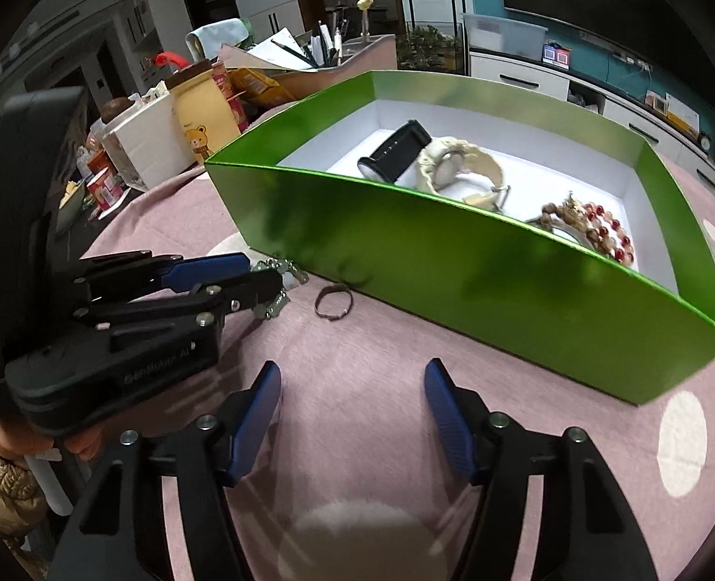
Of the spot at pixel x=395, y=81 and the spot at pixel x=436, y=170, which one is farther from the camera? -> The spot at pixel x=395, y=81.
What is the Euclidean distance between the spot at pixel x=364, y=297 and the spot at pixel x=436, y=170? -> 10.2 centimeters.
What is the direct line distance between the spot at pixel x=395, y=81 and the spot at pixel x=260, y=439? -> 30.2 centimeters.
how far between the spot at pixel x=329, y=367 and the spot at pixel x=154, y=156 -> 37.0 centimeters.
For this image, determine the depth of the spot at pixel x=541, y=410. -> 10.4 centimeters.
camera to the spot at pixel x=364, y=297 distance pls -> 15.6 centimeters.
